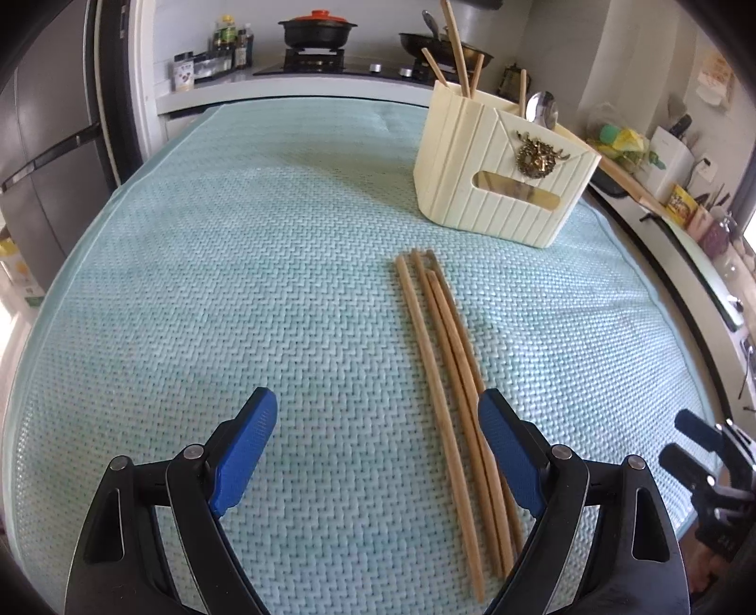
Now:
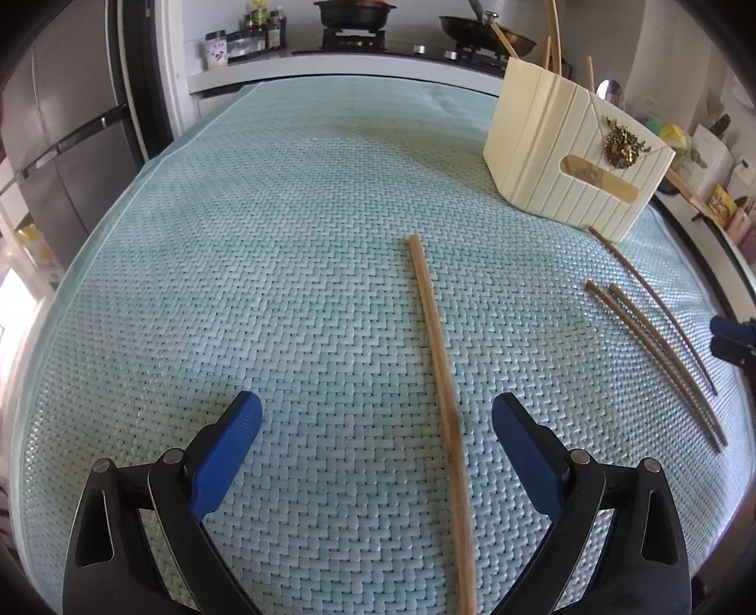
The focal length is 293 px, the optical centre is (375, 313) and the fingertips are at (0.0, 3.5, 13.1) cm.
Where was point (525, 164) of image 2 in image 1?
[439, 183]
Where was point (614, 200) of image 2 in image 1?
[533, 208]
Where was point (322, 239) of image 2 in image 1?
[253, 262]
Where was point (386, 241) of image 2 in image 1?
[306, 262]
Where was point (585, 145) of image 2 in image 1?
[496, 160]
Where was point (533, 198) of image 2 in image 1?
[449, 213]
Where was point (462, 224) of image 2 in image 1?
[376, 243]
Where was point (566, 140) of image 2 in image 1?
[476, 157]
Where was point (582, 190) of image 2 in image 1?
[498, 202]
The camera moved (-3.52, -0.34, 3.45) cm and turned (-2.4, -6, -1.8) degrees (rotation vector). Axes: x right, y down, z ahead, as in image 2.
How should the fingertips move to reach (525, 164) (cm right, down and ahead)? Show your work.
Same point in image 1: (439, 183)
Lens distortion: too large to triangulate
Depth by eye ~ 18.8 cm
Right of the camera ~ 11.9 cm
Down from the camera ~ -11.7 cm
From the fingertips = (right, down, depth) - fingertips = (11.9, -11.7, 18.8) - (0.0, 3.5, 13.1) = (11.9, -15.2, 5.7) cm
Between the fingers? no
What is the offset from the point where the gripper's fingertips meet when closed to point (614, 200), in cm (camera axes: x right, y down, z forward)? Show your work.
Same point in image 1: (533, 208)
Lens distortion: too large to triangulate
Depth by eye ~ 18.0 cm
Right of the camera ~ 21.2 cm
Down from the camera ~ -10.0 cm
From the fingertips = (right, down, depth) - fingertips = (21.2, -10.0, 18.0) - (0.0, 3.5, 13.1) = (21.2, -13.5, 4.9) cm
Between the fingers? no
